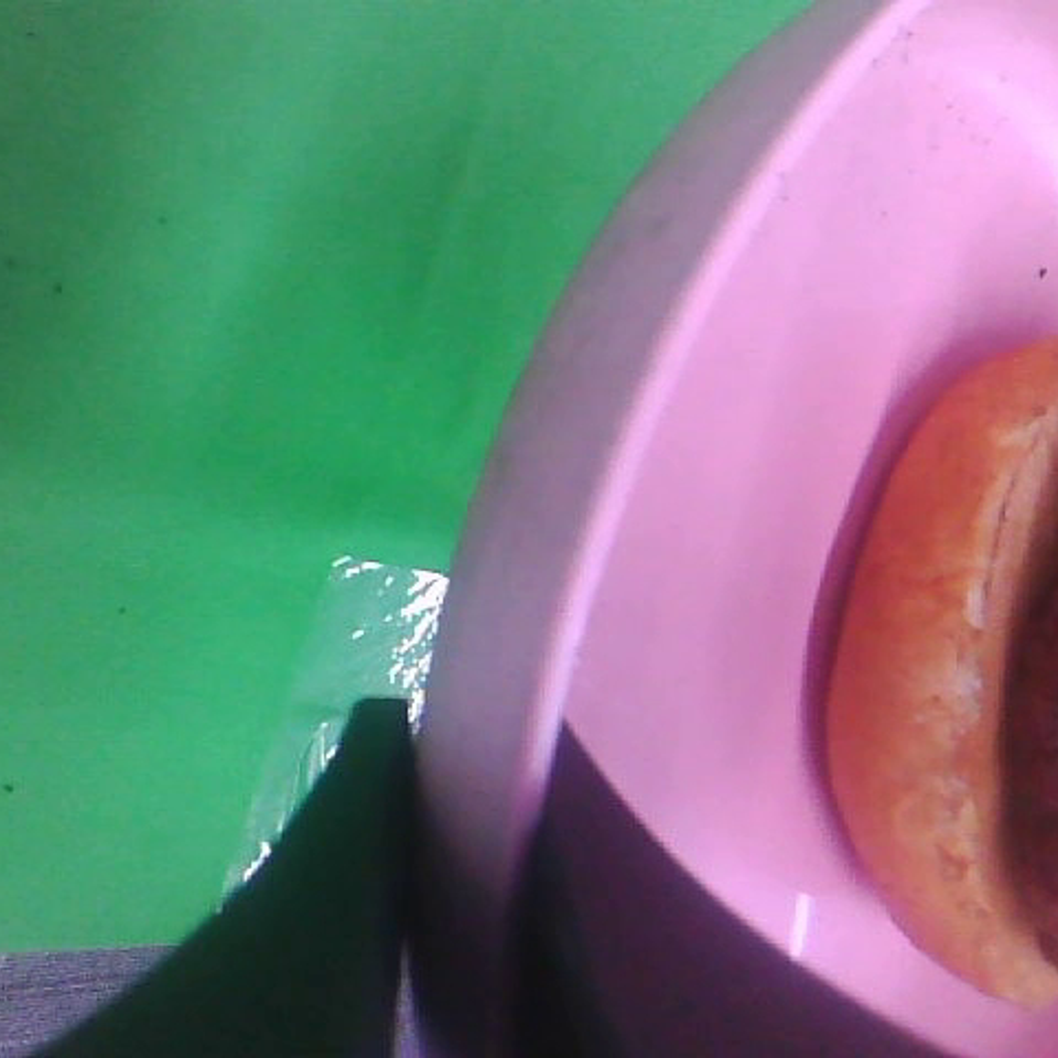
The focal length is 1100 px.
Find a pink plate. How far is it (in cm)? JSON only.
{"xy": [653, 571], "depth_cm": 13.5}
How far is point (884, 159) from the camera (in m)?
0.14
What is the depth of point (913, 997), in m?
0.17
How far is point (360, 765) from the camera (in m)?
0.10
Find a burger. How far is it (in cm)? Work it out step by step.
Position in the image: (984, 660)
Opposite edges: (979, 364), (979, 988)
Span in the image = 988 - 364 = 624 px
Actual span ≈ 8.8 cm
Distance from the camera = focal length * actual span / span in the image = 1100 * 8.8 / 624 = 15.5 cm
